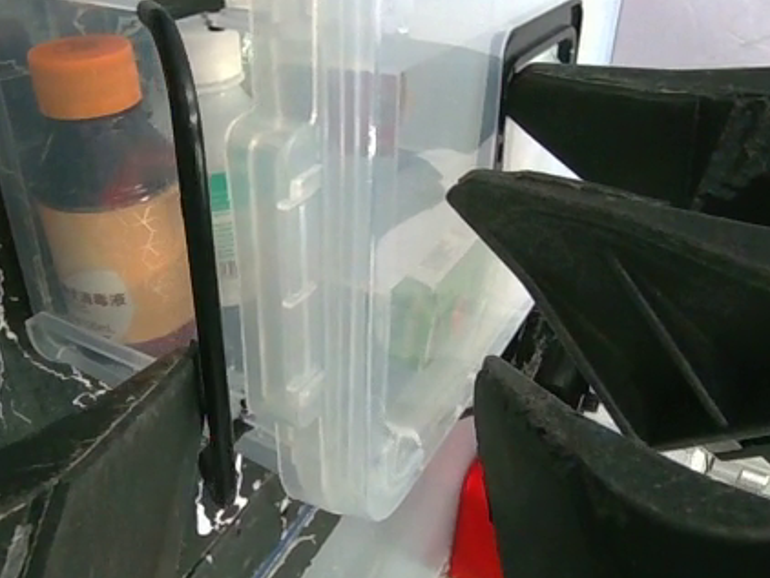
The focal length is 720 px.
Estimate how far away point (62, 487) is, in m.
0.076
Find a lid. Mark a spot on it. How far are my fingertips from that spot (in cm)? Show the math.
Where the fingertips would meet: pixel (335, 362), depth: about 14.9 cm
Lid: pixel (84, 73), depth: about 18.4 cm
Ahead = object depth - fingertip depth = 18.4 - 14.9 = 3.5 cm
Right of the fingertips: about -6.5 cm
Down from the fingertips: about -7.0 cm
Total distance = sqrt(ahead^2 + right^2 + down^2) = sqrt(3.5^2 + (-6.5)^2 + (-7.0)^2) = 10.2 cm
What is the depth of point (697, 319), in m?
0.156
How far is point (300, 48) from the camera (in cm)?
12.5
